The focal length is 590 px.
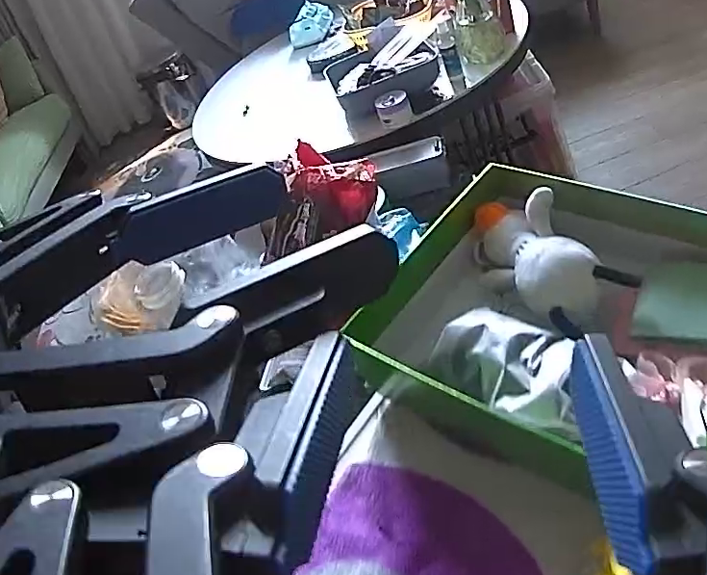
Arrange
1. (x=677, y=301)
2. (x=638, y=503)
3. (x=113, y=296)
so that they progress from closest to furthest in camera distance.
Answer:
1. (x=638, y=503)
2. (x=677, y=301)
3. (x=113, y=296)

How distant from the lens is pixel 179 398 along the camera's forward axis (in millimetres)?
107

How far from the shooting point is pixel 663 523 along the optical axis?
2.70 inches

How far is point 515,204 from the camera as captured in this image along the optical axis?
0.47m

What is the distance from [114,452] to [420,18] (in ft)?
3.51

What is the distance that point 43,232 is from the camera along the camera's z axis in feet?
0.58

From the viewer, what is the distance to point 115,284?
0.93 metres

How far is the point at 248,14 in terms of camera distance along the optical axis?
152.4cm

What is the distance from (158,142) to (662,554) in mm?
2538

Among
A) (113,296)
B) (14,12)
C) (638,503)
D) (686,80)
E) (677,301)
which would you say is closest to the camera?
(638,503)

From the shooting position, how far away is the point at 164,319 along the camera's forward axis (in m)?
0.69

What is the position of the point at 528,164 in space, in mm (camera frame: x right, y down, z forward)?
(367, -258, 1190)

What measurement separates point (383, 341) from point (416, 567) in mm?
168

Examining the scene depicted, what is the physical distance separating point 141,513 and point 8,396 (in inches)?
2.05

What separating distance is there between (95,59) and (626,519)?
2720 millimetres

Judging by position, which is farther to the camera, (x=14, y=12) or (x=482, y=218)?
(x=14, y=12)

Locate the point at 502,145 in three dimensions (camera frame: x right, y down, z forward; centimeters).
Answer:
(28.2, -26.9, 108.2)

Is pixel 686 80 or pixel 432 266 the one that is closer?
pixel 432 266

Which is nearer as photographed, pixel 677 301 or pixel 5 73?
pixel 677 301

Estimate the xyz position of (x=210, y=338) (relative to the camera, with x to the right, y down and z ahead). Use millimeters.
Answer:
(-28, 10, 112)

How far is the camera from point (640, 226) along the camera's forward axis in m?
0.41

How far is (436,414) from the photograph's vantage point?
401mm

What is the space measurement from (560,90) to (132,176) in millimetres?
1620
